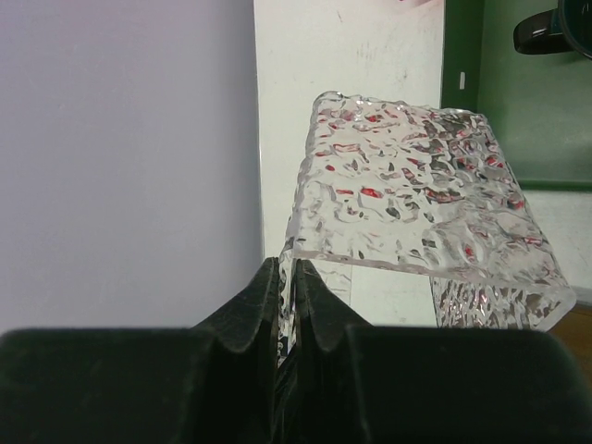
In three-dimensional space, how far apart are the surface at (302,95) and the surface at (53,155)?
approximately 13.9in
Which is nearer to us in this shot, the surface at (45,187) or the surface at (153,190)?
the surface at (45,187)
Tell me how far into the scene the surface at (302,95) sits, measured from the camera.
approximately 20.7in
How far does the surface at (45,187) sit from the surface at (79,277)?
approximately 5.3in
Please compute the straight-line distance between the surface at (72,261) and the surface at (153,190).
approximately 6.0in
How far is the surface at (79,277) from me, looking through this camera?
approximately 20.5in
Is the surface at (72,261) nearer than 8.4in to the camera or not? Return a boolean.
false
